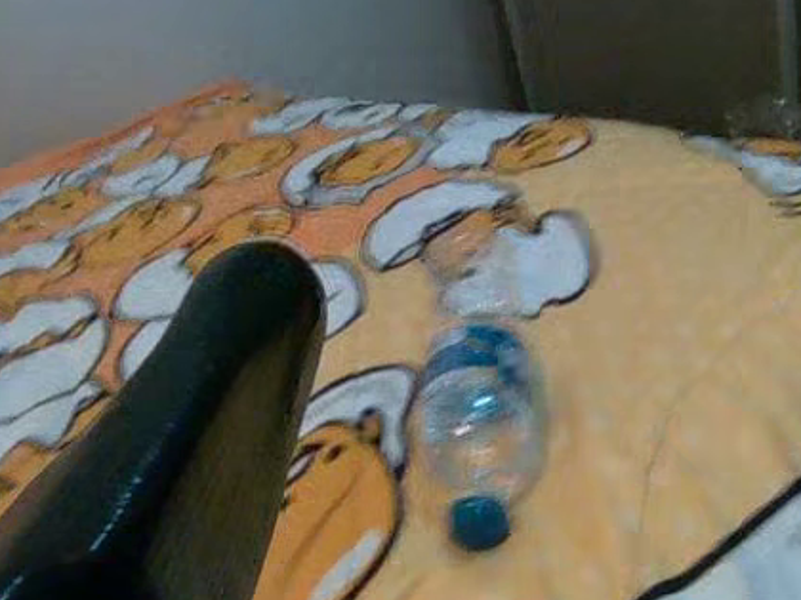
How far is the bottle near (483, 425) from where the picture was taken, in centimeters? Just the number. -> 39.5
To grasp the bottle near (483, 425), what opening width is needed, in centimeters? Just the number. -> 6.7
